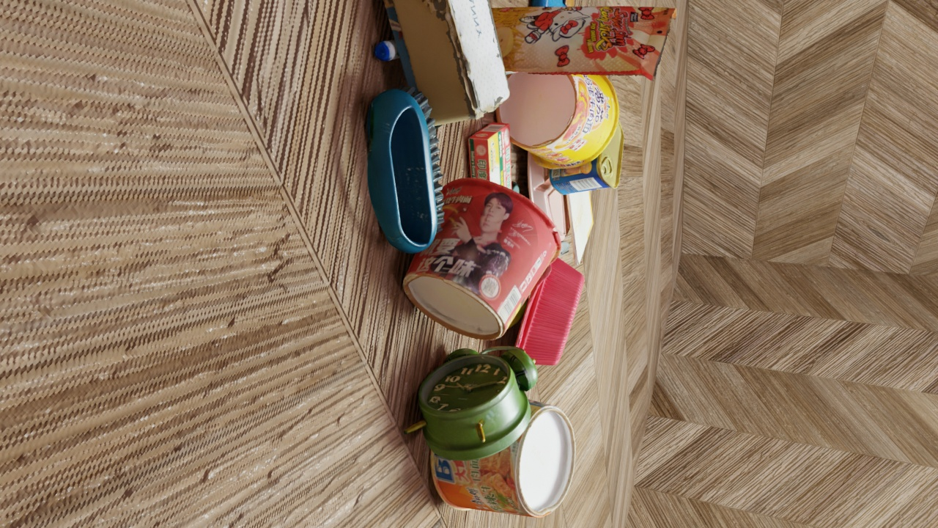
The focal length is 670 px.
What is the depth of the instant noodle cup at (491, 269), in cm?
65.5
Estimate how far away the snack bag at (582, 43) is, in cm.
72.1
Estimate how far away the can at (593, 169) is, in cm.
92.6
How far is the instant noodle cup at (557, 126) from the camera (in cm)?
84.1
